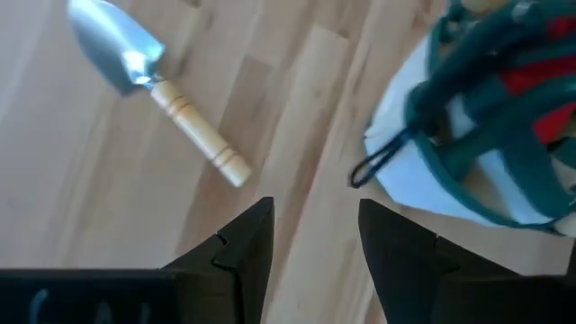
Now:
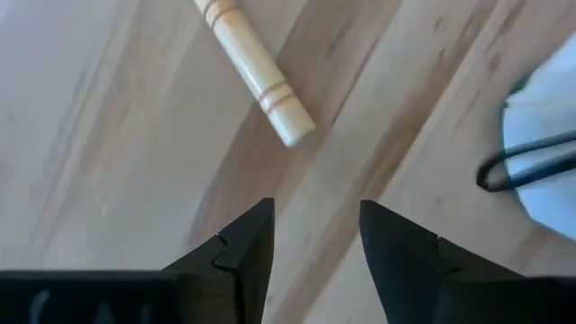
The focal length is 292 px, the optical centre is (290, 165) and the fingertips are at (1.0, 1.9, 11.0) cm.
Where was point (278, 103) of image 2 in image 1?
[227, 160]
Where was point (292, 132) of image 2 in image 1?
[239, 178]
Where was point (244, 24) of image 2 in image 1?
[196, 114]
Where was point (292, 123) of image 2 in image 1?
[239, 172]
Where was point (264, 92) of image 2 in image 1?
[216, 155]
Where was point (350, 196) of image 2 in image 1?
[284, 212]
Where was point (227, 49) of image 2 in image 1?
[185, 131]
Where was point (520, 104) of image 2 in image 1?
[372, 135]
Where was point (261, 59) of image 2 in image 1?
[211, 135]
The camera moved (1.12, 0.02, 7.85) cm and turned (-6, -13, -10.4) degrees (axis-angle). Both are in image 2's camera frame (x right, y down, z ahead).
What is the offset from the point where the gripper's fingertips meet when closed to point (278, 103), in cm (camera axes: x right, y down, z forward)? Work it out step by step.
Match in image 1: (227, 160)
Lens distortion: small
Corrected for the turn = (227, 160) rotated by (6, 13, 10.4) degrees = (298, 125)
Shift in y = 125 - 103 = 22 px
Pixels from centre = 125 - 165 = -40 px
Depth = (focal length * move down - pixels from centre * move ahead) / shift = (292 * 0.02 - (-40) * 7.85) / 22 = (5.84 - (-314)) / 22 = 319.84 / 22 = 14.5 cm
Right of the camera = (x - centre x) * depth / focal length = (278 - 290) * 14.5 / 292 = -0.6 cm
Down from the camera = (y - centre y) * depth / focal length = (103 - 165) * 14.5 / 292 = -3.1 cm
From the fingertips = (right, down, depth) - fingertips = (-0.6, -3.1, 14.5) - (1.0, 1.9, 11.0) = (-1.6, -5.0, 3.5) cm
Between the fingers? no
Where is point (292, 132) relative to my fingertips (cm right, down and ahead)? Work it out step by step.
Match in image 1: (239, 178)
Lens distortion: small
Corrected for the turn = (239, 178) rotated by (6, 13, 10.4) degrees = (307, 144)
Shift in x = 307 - 292 = 15 px
Pixels from centre = 307 - 290 = 17 px
Depth = (focal length * move right - pixels from centre * move ahead) / shift = (292 * 1.12 - 17 * 7.85) / 15 = (327.04 - 133.45) / 15 = 193.59 / 15 = 12.9 cm
Right of the camera = (x - centre x) * depth / focal length = (292 - 290) * 12.9 / 292 = 0.1 cm
Down from the camera = (y - centre y) * depth / focal length = (132 - 165) * 12.9 / 292 = -1.5 cm
From the fingertips = (right, down, depth) - fingertips = (0.1, -1.5, 12.9) - (1.0, 1.9, 11.0) = (-0.9, -3.4, 1.9) cm
Between the fingers? no
